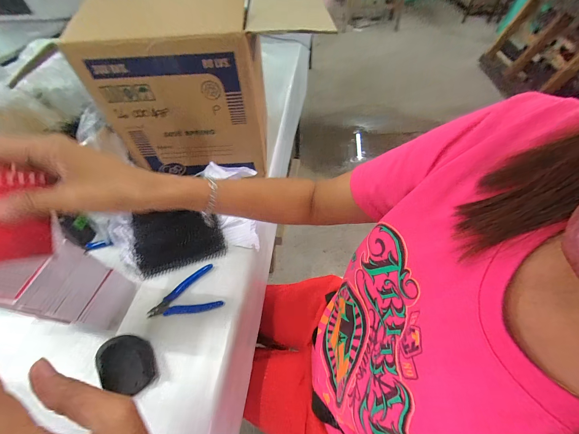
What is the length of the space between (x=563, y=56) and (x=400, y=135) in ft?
3.080

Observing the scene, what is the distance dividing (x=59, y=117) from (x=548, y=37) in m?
2.542

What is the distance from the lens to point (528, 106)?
7.31 inches

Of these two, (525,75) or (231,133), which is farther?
(525,75)

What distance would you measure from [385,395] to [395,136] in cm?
192.9

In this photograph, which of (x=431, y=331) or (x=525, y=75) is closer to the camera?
(x=431, y=331)

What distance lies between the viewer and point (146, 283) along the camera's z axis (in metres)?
0.434

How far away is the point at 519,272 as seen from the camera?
151 mm

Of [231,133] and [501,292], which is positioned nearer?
[501,292]

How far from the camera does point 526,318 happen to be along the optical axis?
14.2 cm

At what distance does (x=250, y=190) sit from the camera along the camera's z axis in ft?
1.012

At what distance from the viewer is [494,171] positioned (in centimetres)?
18.9

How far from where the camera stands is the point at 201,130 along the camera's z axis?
0.476 metres

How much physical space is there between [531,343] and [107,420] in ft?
0.828

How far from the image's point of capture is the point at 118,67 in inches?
14.88

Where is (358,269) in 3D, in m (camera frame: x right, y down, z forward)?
(0.086, 0.065, 0.305)

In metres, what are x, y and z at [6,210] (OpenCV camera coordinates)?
(-0.227, -0.005, 0.196)

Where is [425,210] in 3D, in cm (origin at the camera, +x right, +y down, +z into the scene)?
(13.0, -0.6, 23.3)

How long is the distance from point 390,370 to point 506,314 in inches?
4.13

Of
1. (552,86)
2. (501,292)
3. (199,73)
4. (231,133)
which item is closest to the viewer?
(501,292)

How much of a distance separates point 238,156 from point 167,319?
0.344m

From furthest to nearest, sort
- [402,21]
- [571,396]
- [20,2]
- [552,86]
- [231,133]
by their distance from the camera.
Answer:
1. [402,21]
2. [20,2]
3. [552,86]
4. [231,133]
5. [571,396]

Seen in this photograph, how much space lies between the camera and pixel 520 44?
5.326 ft
